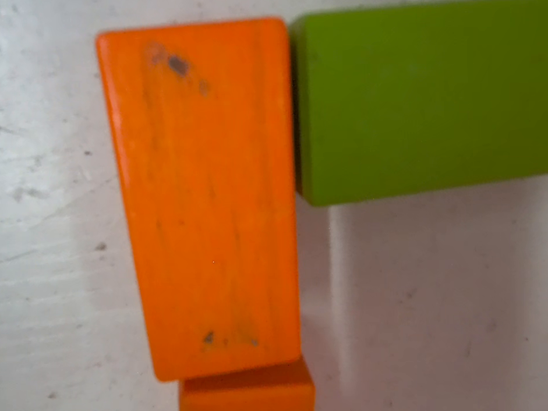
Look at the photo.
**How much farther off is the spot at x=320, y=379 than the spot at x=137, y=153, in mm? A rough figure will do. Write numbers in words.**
fifty-five millimetres

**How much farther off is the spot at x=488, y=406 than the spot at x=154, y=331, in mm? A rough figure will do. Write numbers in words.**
sixty-three millimetres

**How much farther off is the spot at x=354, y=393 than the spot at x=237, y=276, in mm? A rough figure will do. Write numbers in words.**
fifty-one millimetres

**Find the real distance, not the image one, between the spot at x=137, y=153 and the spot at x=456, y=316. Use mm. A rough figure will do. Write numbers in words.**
one hundred five millimetres

